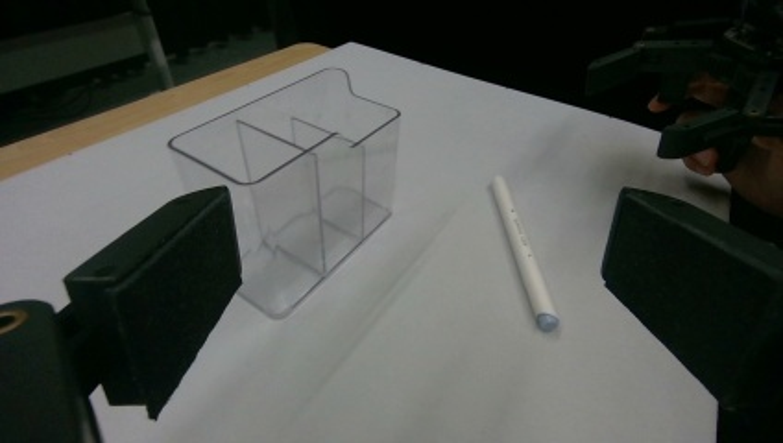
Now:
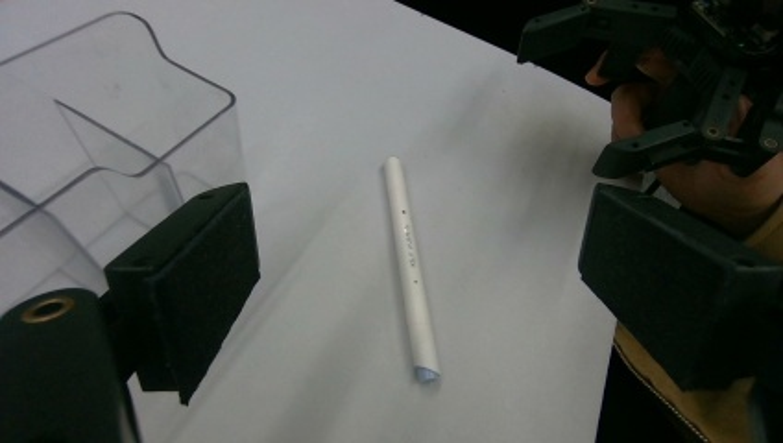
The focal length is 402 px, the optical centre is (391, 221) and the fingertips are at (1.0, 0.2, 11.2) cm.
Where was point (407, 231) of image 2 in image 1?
[516, 223]
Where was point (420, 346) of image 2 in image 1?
[539, 298]
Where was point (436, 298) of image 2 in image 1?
[547, 271]
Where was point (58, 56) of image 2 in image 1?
[295, 93]
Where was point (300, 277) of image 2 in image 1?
[434, 255]
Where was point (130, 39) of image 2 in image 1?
[333, 85]
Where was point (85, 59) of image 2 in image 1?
[308, 96]
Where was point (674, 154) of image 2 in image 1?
[724, 131]
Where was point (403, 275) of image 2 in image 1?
[518, 252]
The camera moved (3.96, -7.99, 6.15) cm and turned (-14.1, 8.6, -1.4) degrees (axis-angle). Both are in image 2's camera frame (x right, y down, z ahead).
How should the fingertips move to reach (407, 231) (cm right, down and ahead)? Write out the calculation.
Match in image 1: (516, 223)
Lens distortion: small
Corrected for the turn = (516, 223) rotated by (14.1, -8.6, 1.4) degrees = (456, 126)
Shift in y = 126 - 231 = -105 px
Pixels from centre = 126 - 221 = -95 px
Depth = (focal length · move down - pixels from centre · move ahead) / shift = (402 · (-7.99) - (-95) · 6.15) / (-105) = (-3211.98 - (-584.25)) / (-105) = -2627.73 / (-105) = 25.0 cm
Right of the camera = (x - centre x) · depth / focal length = (407 - 391) · 25.0 / 402 = 1.0 cm
Down from the camera = (y - centre y) · depth / focal length = (231 - 221) · 25.0 / 402 = 0.6 cm
Offset = (right, down, depth) - fingertips = (1.0, 0.6, 25.0) - (1.0, 0.2, 11.2) = (0.0, 0.4, 13.8) cm
Would the fingertips close on that exact spot? no
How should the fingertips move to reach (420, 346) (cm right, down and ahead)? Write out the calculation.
Match in image 1: (539, 298)
Lens distortion: small
Corrected for the turn = (539, 298) rotated by (14.1, -8.6, 1.4) degrees = (471, 200)
Shift in y = 200 - 346 = -146 px
Pixels from centre = 200 - 221 = -21 px
Depth = (focal length · move down - pixels from centre · move ahead) / shift = (402 · (-7.99) - (-21) · 6.15) / (-146) = (-3211.98 - (-129.15)) / (-146) = -3082.83 / (-146) = 21.1 cm
Right of the camera = (x - centre x) · depth / focal length = (420 - 391) · 21.1 / 402 = 1.5 cm
Down from the camera = (y - centre y) · depth / focal length = (346 - 221) · 21.1 / 402 = 6.6 cm
Offset = (right, down, depth) - fingertips = (1.5, 6.6, 21.1) - (1.0, 0.2, 11.2) = (0.5, 6.4, 9.9) cm
Would the fingertips close on that exact spot? no
